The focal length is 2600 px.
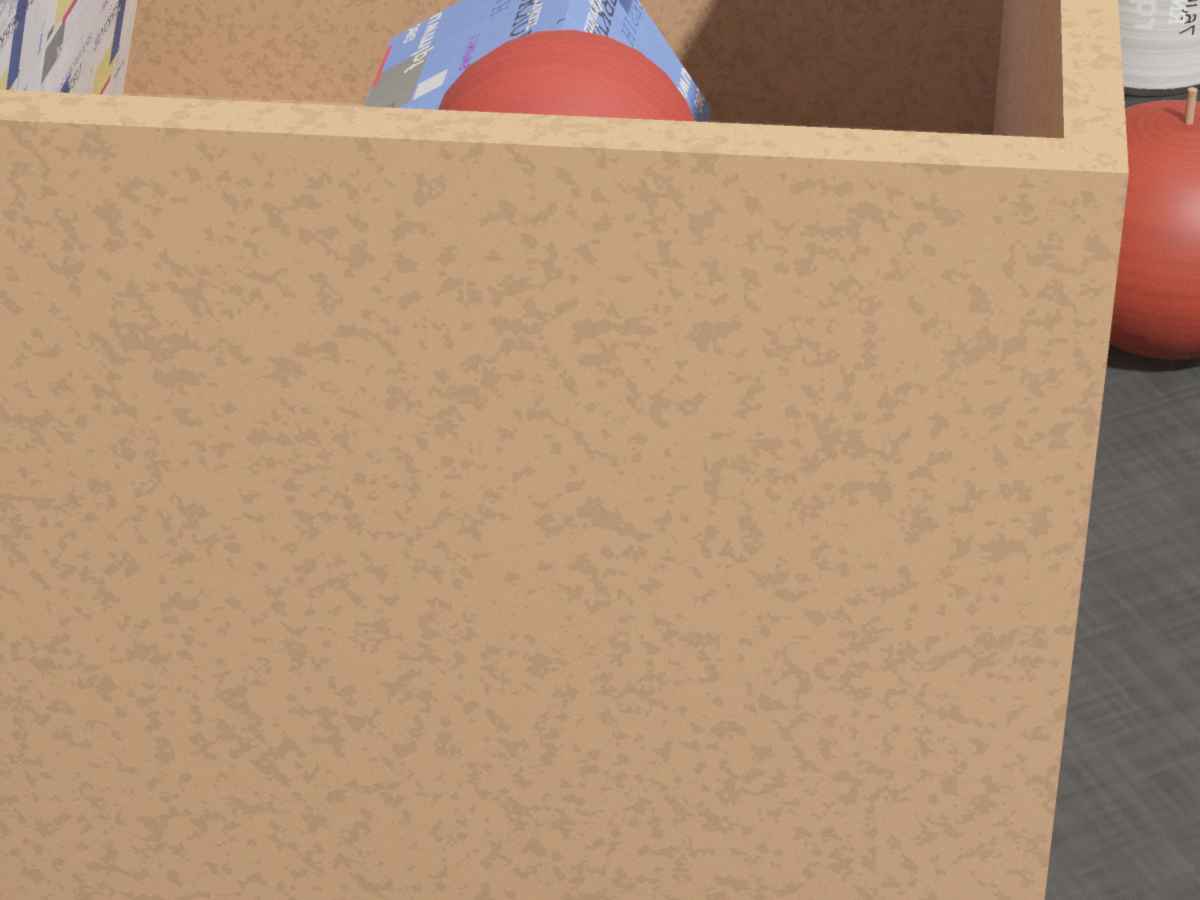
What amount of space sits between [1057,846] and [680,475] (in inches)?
7.41

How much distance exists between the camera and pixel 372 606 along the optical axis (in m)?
0.479

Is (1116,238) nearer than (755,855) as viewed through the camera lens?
Yes

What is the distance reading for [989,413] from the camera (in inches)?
17.12

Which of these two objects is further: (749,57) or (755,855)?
(749,57)

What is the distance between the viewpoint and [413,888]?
0.523m

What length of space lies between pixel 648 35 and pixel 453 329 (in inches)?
13.41

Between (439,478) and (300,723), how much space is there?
69mm

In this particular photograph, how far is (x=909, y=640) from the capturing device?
0.467m

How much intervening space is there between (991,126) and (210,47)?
0.259 m

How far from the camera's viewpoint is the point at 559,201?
1.380 feet

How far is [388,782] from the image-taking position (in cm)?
50.6

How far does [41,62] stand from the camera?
691 mm

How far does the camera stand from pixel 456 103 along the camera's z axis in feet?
1.892

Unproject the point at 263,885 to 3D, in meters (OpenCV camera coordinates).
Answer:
(-0.068, 0.089, 0.528)

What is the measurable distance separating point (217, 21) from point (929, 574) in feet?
1.541

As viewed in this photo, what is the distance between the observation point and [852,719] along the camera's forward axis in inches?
18.90

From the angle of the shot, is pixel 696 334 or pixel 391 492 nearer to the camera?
pixel 696 334

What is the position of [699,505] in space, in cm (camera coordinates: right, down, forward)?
(1.7, 1.0, 45.5)

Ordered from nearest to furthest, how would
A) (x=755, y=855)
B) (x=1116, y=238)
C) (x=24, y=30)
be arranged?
(x=1116, y=238) < (x=755, y=855) < (x=24, y=30)

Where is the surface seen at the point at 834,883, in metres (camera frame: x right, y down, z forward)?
(0.046, 0.085, 0.506)

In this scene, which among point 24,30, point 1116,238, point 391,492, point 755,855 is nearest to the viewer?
point 1116,238

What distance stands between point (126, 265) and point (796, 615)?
0.438ft
